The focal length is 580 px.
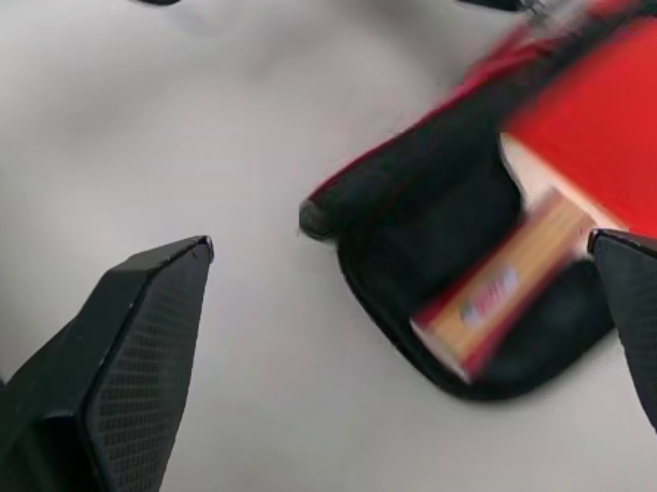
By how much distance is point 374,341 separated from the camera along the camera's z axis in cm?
26.3

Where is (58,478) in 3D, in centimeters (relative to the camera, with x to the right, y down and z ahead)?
(-2.8, 2.4, 6.2)

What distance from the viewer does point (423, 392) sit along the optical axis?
0.837ft

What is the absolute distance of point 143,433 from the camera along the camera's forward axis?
0.242 ft

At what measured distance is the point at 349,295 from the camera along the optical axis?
0.884 ft

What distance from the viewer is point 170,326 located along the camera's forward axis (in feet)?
0.278

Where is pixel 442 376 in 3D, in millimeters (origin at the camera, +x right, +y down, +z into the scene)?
(48, 55, 249)

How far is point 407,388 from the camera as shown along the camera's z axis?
25.5 cm

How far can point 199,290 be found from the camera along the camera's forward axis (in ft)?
0.336

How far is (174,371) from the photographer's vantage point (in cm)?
8.7

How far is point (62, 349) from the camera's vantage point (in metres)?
0.067

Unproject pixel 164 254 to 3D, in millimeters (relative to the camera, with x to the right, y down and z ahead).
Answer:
(-26, 1, 94)
